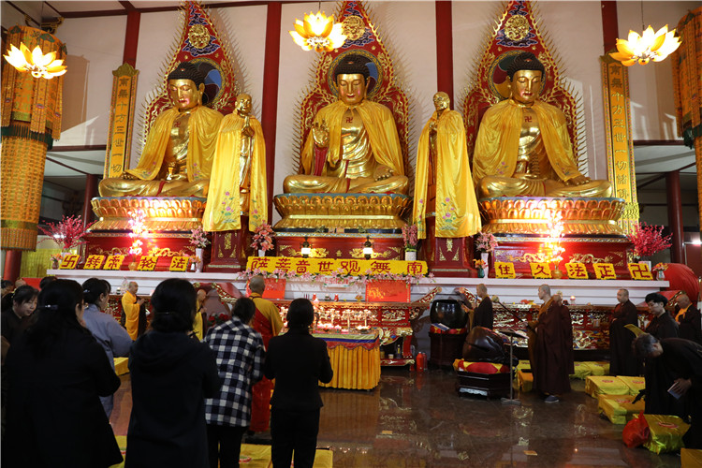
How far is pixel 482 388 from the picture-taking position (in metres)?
4.99

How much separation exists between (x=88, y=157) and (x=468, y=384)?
10.1m

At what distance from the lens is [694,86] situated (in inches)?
339

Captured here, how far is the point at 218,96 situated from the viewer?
10383 millimetres

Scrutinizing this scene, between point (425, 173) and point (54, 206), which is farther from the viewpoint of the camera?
point (54, 206)

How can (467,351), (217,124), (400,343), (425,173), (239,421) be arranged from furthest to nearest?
(217,124), (425,173), (400,343), (467,351), (239,421)

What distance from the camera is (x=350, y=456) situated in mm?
3316

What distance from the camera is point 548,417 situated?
14.5ft

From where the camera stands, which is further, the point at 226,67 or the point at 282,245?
the point at 226,67

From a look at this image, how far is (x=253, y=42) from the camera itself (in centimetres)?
1071

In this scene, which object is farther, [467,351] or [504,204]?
[504,204]

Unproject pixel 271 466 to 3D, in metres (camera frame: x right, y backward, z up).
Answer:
(-0.48, -3.09, -1.40)

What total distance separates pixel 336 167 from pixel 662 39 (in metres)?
5.47

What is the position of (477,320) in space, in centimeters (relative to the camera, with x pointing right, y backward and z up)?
(151, -611, -103)

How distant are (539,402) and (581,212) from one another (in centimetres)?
422

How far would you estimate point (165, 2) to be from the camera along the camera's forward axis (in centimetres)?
1088

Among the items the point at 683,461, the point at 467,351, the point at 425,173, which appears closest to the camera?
the point at 683,461

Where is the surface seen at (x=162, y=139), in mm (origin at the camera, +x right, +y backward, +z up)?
(-3583, -9750, 1787)

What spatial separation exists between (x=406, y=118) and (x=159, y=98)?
16.7 feet

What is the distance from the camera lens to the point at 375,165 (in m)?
9.53

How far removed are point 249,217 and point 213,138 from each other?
2.29 metres

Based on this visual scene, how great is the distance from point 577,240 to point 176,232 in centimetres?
656

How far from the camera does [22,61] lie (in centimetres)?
772
